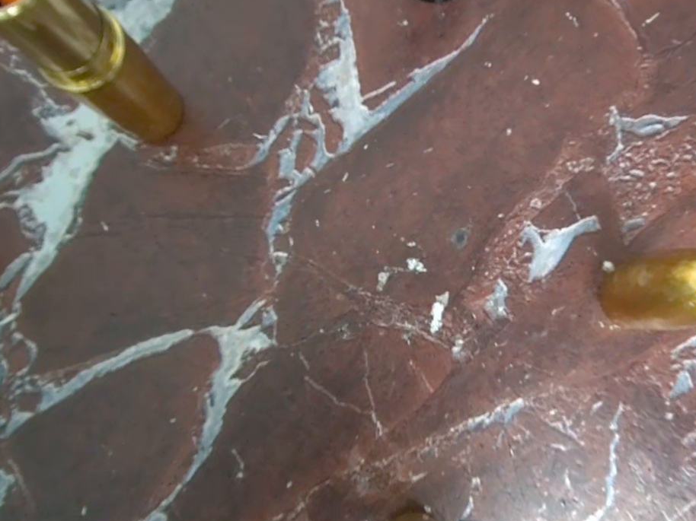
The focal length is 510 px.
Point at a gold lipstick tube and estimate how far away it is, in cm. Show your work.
Position in the image: (81, 49)
Edge pixels: (40, 70), (94, 5)
Size in the image = √((94 − 40)² + (70 − 5)²) = 85 px
Real size ≈ 1.7 cm
Distance from the camera = focal length × real size / size in the image = 510 × 1.7 / 85 = 10.2 cm
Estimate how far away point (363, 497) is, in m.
0.138
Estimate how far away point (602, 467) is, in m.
0.142
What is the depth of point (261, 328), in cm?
14.2
